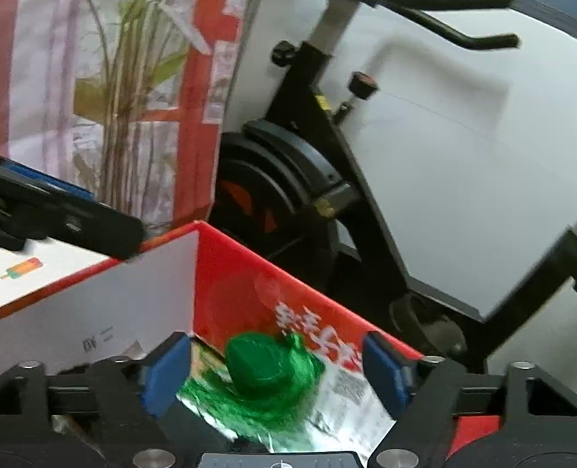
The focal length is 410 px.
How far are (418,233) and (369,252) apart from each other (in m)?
0.284

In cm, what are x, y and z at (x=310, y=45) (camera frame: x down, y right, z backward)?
(-35.7, 4.3, -72.3)

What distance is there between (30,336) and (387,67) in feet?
3.135

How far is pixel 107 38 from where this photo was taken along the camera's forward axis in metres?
0.451

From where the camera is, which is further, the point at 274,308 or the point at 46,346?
the point at 274,308

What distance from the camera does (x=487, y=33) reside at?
2.569ft

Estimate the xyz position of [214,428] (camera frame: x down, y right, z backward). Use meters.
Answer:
(0.127, -0.048, -0.245)

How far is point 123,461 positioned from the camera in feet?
0.177

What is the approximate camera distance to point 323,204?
77.9 cm

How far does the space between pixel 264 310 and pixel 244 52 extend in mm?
950

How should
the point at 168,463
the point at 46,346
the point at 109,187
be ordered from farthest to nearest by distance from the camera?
the point at 109,187
the point at 46,346
the point at 168,463

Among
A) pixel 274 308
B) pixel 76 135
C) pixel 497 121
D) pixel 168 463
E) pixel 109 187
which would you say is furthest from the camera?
pixel 497 121

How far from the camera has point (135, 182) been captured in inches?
24.17

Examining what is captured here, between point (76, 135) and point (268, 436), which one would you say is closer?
point (268, 436)

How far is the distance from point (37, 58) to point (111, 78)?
0.118 meters

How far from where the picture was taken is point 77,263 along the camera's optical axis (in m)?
0.436

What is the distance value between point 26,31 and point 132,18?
15.3cm

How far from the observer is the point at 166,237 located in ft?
1.011

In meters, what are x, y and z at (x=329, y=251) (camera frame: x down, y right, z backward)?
(0.034, 0.082, -0.829)

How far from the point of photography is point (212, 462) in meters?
0.056

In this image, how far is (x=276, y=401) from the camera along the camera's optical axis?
264 millimetres

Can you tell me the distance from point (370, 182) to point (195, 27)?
0.626 metres

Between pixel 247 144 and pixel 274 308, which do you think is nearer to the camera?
pixel 274 308
